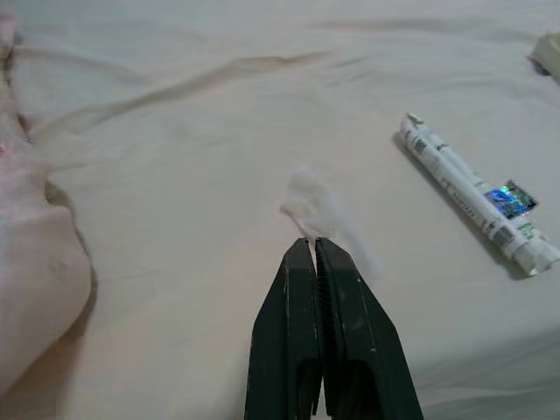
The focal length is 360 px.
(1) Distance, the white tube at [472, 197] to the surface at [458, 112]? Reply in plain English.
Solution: The distance is about 9.1 cm.
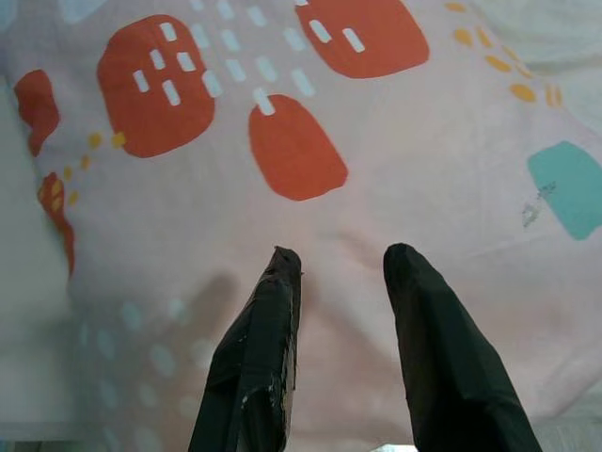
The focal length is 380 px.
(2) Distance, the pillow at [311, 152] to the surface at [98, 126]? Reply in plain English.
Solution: The distance is about 11.2 cm.
